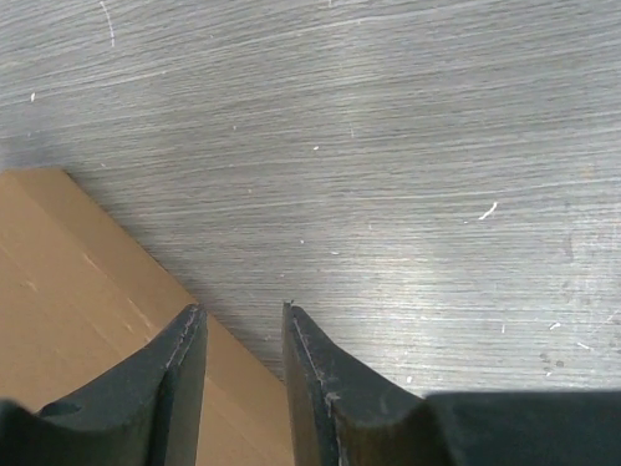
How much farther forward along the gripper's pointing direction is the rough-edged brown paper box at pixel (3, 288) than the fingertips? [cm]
Still 6.3 cm.
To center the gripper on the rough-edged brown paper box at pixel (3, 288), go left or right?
Left, I think.
